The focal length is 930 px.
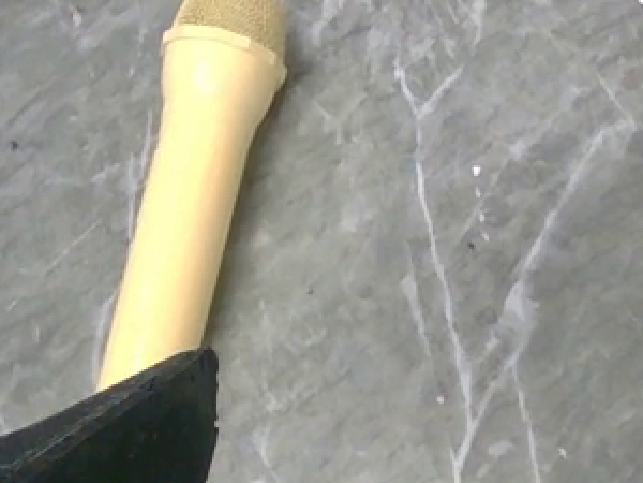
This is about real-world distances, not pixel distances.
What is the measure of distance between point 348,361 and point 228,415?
0.050 metres

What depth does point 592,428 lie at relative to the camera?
0.328 metres

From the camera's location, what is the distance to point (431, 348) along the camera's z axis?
356mm

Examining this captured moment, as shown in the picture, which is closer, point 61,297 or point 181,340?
point 181,340

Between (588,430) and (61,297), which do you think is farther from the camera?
(61,297)

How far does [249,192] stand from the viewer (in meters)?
0.402

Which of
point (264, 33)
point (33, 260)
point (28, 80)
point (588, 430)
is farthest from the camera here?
point (28, 80)

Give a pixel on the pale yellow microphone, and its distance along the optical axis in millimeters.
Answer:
(189,189), 372 millimeters

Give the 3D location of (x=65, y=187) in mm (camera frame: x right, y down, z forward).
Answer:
(-106, -22, 427)

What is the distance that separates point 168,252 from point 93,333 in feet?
0.189

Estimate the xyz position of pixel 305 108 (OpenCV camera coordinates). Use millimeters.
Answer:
(-5, -57, 410)

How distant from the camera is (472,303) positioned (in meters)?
0.358

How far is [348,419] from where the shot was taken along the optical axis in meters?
0.355

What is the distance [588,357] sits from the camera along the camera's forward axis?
337 mm

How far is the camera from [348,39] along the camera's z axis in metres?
0.417

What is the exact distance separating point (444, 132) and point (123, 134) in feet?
0.463

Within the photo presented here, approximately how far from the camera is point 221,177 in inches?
14.83

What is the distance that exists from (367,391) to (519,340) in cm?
6.1
